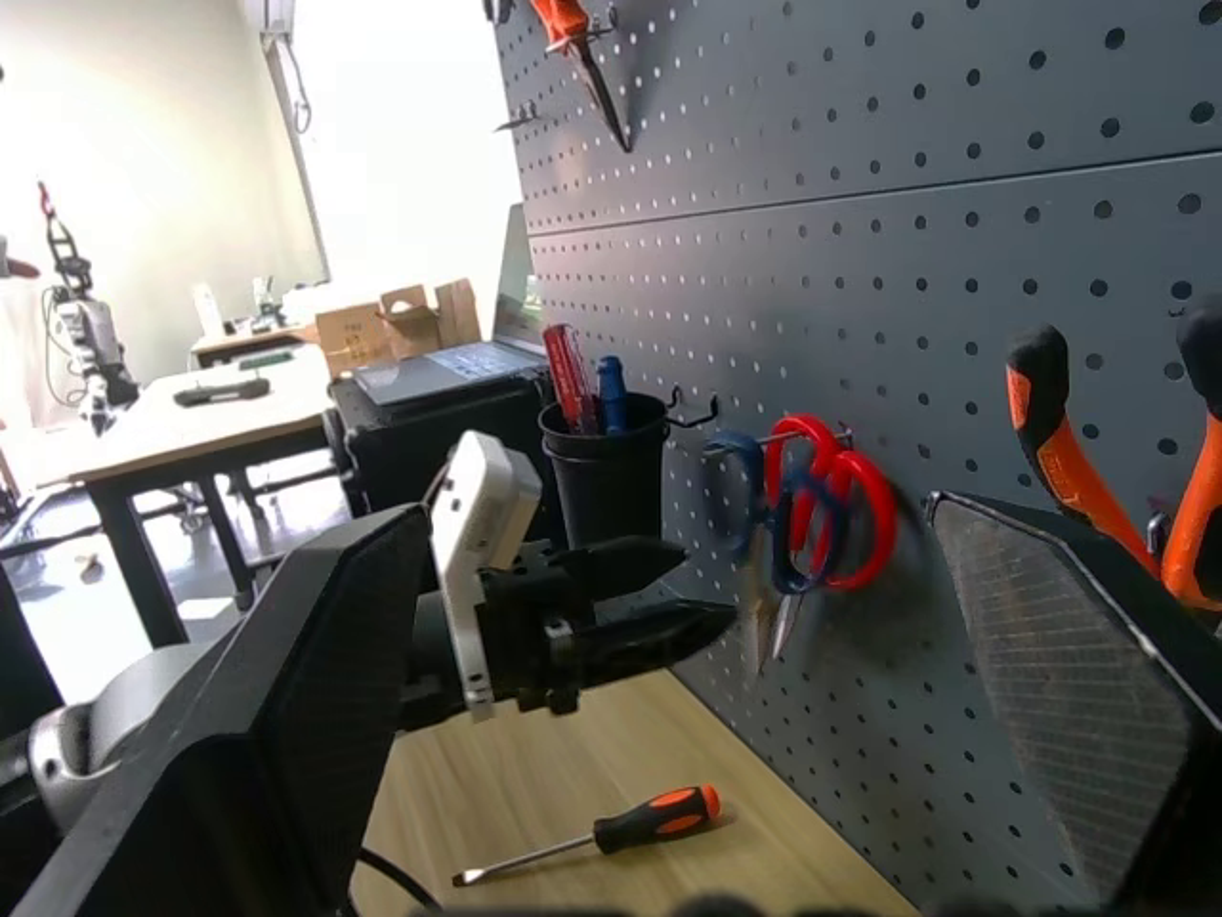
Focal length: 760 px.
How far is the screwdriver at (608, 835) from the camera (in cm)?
50.1
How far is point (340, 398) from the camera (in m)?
1.039
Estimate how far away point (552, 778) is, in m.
0.573
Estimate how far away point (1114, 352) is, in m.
0.236
